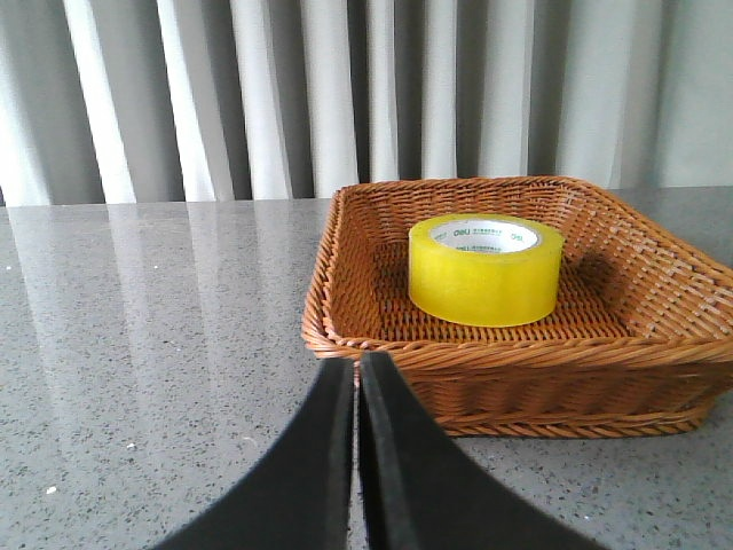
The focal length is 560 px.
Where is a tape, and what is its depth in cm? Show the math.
Position in the image: (485, 269)
Edges: (409, 270), (558, 270)
Size in the image = 558 - 409 = 149 px
True size ~ 10.6 cm
Depth = focal length * true size / size in the image = 560 * 10.6 / 149 = 39.8 cm
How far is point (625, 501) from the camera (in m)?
0.263
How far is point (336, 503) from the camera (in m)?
0.067
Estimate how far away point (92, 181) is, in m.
0.794
